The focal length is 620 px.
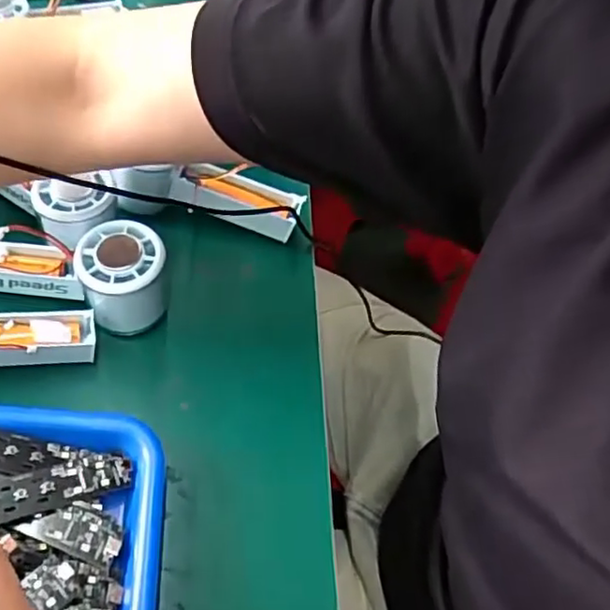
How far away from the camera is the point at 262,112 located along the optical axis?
267 mm

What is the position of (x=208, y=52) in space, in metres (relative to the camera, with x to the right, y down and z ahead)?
(-0.044, -0.111, 0.269)

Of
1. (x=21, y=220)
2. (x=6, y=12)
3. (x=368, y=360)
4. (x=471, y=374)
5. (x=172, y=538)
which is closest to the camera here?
(x=471, y=374)

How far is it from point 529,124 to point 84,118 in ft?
0.65

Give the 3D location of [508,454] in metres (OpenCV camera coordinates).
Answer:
(0.070, 0.054, 0.252)

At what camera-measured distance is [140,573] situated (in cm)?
32.6

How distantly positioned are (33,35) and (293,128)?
139 millimetres

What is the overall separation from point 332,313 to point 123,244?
34.7 centimetres

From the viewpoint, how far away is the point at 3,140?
0.950 feet

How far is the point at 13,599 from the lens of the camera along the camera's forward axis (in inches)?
8.88

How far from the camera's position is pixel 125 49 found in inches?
11.58

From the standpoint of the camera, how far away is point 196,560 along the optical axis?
353 mm

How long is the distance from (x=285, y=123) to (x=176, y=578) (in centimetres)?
24.9

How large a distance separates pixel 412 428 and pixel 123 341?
285mm

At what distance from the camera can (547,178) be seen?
239 mm

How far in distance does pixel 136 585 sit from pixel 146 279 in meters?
0.17

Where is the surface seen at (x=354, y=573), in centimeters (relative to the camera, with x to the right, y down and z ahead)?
(3.4, 21.9, 53.8)

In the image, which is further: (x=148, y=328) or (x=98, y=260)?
(x=148, y=328)

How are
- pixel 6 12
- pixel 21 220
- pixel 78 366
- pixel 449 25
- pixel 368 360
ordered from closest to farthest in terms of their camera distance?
pixel 449 25 → pixel 78 366 → pixel 21 220 → pixel 6 12 → pixel 368 360

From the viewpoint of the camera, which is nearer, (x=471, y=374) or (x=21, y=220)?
(x=471, y=374)

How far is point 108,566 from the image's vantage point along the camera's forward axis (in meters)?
0.32

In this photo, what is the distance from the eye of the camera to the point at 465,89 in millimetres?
246

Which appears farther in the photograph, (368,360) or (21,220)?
(368,360)
